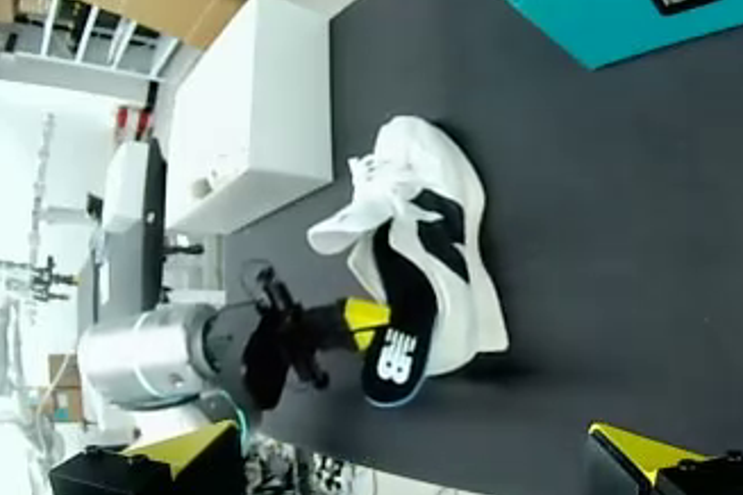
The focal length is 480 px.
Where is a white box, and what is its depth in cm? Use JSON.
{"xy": [248, 141], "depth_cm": 58.9}
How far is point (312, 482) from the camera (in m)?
1.98
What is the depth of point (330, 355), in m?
0.67
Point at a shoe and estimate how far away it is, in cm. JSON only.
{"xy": [410, 221], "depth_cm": 44.0}
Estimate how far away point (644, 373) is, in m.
0.37
